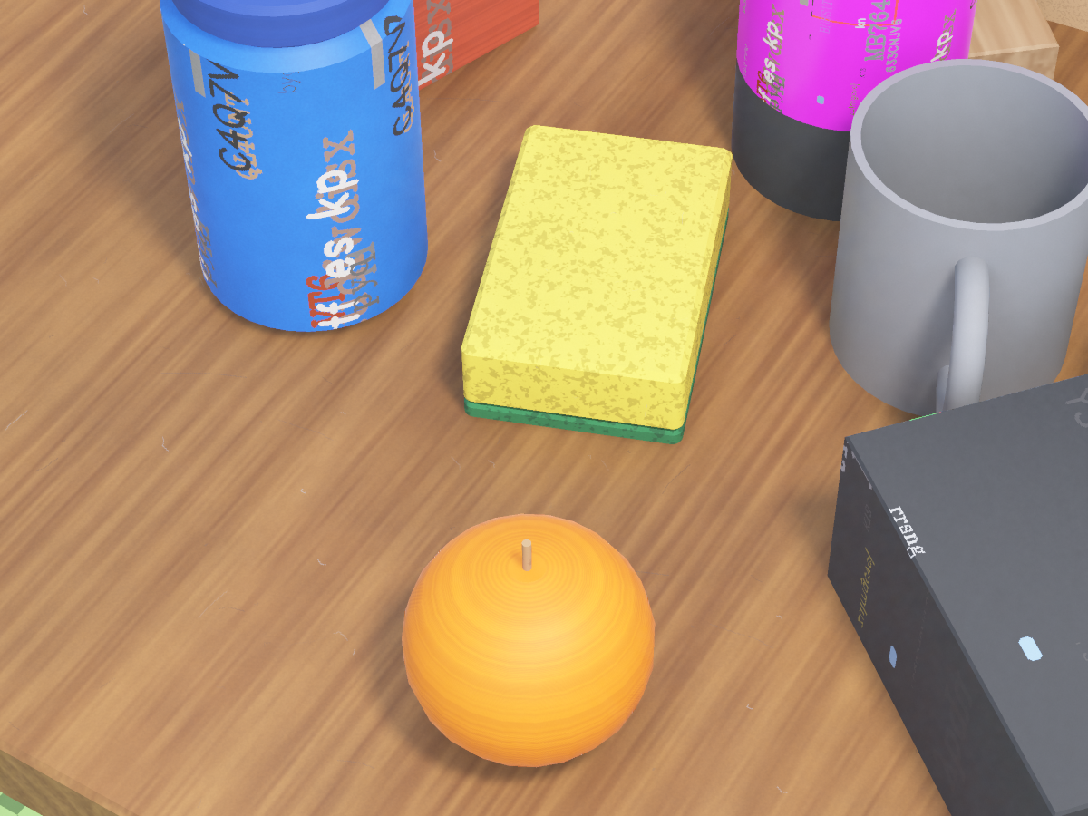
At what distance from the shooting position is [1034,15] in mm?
859

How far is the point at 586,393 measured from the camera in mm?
746

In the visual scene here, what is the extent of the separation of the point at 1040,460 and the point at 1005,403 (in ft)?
0.071

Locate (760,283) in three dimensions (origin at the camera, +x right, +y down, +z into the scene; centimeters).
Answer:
(7.1, -4.1, 80.4)

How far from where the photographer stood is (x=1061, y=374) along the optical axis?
77.6 cm

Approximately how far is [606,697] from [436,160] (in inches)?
10.31

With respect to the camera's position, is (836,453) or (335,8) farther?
(836,453)

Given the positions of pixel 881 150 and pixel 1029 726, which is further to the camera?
pixel 881 150

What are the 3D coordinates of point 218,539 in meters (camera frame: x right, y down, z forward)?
(-0.097, 0.039, 0.734)

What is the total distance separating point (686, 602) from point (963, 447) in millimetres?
97

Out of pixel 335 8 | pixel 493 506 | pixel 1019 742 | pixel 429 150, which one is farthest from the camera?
pixel 429 150

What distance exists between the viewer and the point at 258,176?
2.410 ft

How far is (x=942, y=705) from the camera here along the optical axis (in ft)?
2.139

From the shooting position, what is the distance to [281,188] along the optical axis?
29.00 inches

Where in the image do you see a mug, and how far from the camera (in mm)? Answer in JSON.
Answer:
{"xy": [957, 269], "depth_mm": 709}

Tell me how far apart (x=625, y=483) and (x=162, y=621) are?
144 millimetres

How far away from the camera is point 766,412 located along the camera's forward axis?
0.766 m

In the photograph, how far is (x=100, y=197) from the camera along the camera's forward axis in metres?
0.834
